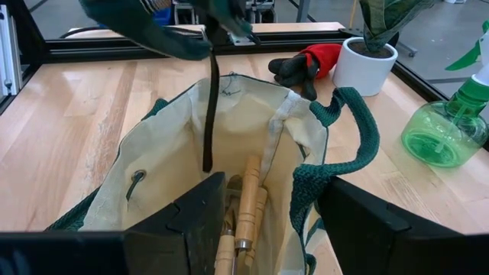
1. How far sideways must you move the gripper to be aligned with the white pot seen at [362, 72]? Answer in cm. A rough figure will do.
Right by 19 centimetres
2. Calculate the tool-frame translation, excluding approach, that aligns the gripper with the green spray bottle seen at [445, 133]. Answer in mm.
Right by 251 millimetres, then down by 50 millimetres
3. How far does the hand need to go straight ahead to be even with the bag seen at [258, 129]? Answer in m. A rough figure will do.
0.08 metres
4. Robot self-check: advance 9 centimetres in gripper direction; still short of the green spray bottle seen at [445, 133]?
Yes
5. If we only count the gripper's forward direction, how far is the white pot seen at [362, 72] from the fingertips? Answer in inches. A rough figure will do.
14 inches
